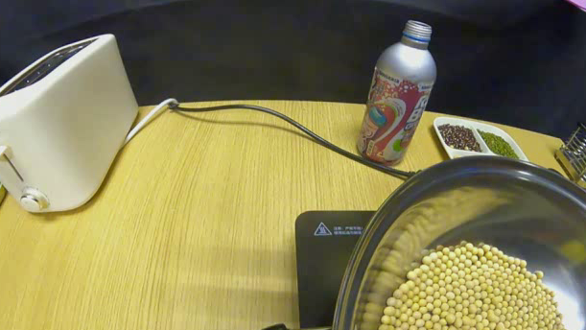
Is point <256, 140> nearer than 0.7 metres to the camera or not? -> Yes
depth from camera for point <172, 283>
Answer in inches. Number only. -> 8.2
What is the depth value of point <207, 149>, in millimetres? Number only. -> 330
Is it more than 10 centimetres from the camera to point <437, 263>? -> Yes
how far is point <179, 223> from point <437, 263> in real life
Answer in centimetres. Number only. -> 21.4
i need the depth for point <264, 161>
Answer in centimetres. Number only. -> 31.5
